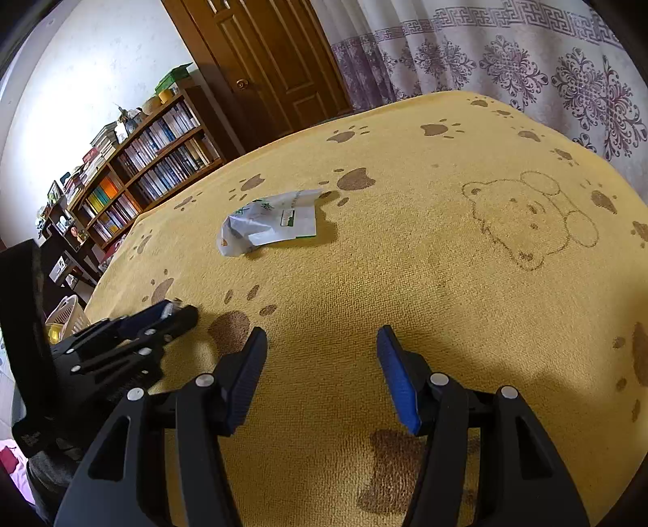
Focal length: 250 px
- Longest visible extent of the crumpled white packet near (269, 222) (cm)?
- Maybe 9.1 cm.
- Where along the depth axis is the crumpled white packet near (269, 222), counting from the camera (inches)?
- Maybe 7.7 in.
